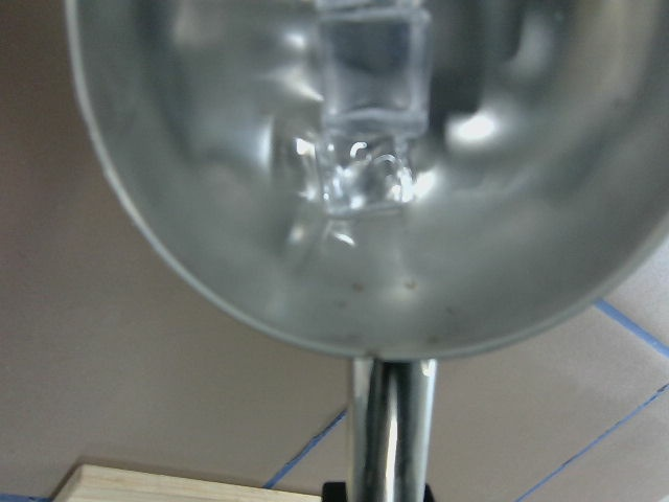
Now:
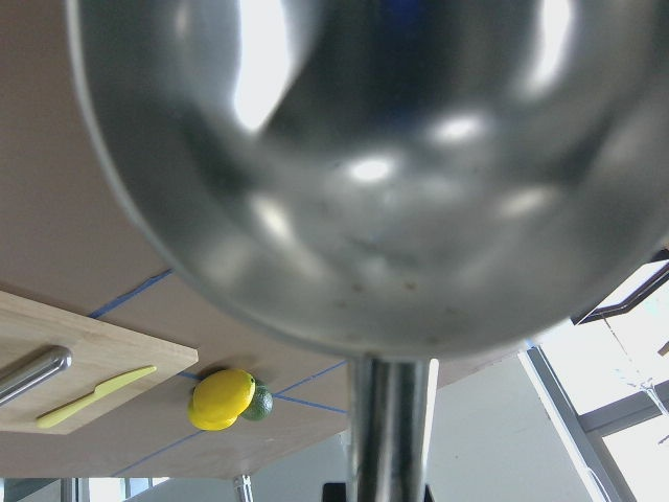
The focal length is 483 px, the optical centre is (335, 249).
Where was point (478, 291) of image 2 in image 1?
moved
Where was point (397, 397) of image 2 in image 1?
moved
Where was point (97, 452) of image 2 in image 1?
out of view
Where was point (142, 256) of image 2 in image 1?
[303, 419]
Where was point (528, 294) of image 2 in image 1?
moved
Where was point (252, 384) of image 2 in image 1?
out of view
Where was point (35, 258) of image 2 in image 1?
[211, 442]
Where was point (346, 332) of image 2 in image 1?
moved
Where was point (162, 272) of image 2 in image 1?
[323, 430]
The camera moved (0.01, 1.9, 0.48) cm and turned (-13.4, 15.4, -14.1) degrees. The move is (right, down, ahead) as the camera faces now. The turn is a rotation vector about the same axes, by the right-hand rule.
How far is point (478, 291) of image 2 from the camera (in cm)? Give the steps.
In image 1: it moved, so can't triangulate
Depth by eye ~ 10.9 cm
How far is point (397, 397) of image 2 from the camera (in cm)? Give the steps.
In image 1: it moved, so can't triangulate
Depth by eye ~ 9.4 cm
